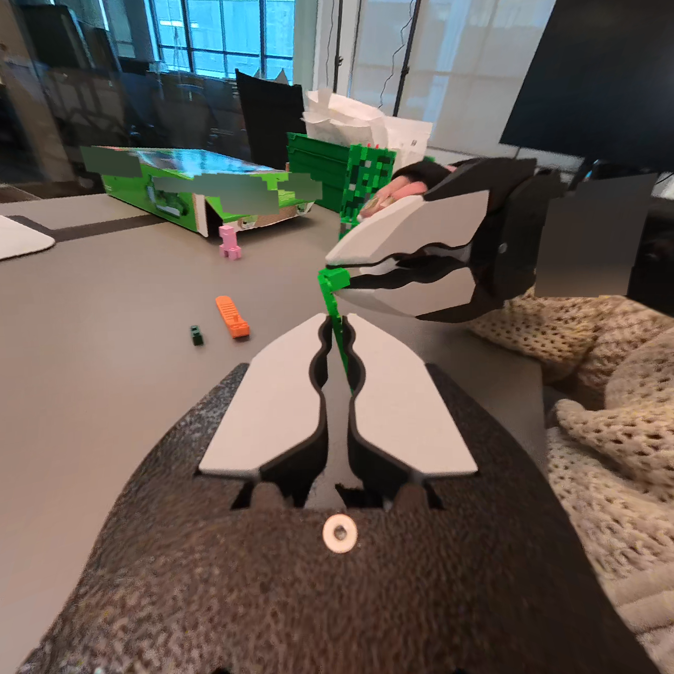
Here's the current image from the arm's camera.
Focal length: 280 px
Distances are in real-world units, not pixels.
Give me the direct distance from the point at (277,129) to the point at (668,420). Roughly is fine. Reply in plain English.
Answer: Best guess: 1.6 metres.
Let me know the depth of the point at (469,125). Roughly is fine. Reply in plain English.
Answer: It's 3.3 metres away.
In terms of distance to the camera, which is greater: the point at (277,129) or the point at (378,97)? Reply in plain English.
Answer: Probably the point at (378,97).
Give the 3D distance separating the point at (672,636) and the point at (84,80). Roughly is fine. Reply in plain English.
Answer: Close to 4.6 metres.
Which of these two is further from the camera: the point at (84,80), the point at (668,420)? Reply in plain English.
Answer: The more distant is the point at (84,80).
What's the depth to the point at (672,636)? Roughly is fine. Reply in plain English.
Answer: Somewhere near 0.1 metres.
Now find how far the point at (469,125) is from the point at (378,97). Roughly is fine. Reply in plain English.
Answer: Estimated: 1.2 metres.
